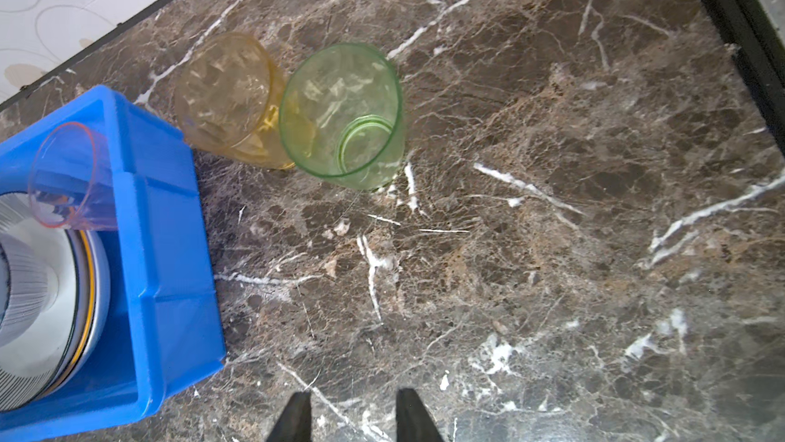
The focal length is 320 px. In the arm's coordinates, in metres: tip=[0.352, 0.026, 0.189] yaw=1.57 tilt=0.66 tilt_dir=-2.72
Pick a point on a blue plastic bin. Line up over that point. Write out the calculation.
Blue plastic bin: pixel (159, 350)
Spot straight below the gripper: (416, 319)
Offset right in the image ≈ -0.170 m
Offset up in the image ≈ -0.014 m
Image right, in the arm's axes = (cos(yaw), sin(yaw)) = (cos(1.57), sin(1.57)) = (0.001, 1.000)
Image up, in the arm's axes = (-sin(yaw), cos(yaw)) = (-1.000, 0.001)
Move = offset right * image right + offset up * image up = -0.170 * (0.001, 1.000) + (-0.014) * (-1.000, 0.001) = (0.014, -0.170) m
New position = tip + move = (0.352, 0.026) + (0.014, -0.170) = (0.366, -0.144) m
Distance to move = sqrt(0.014^2 + (-0.170)^2) = 0.171 m
Lined up before the move (within 0.02 m)? 0.171 >= 0.02, so no
